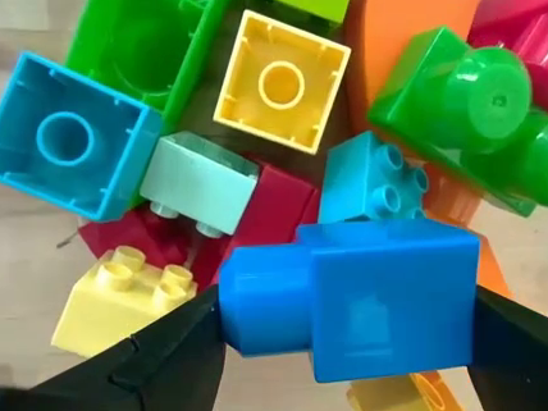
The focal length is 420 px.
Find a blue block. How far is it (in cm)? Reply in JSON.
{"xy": [348, 301], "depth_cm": 8.9}
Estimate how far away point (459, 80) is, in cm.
10.8
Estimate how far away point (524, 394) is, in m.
0.077
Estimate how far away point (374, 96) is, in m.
0.133
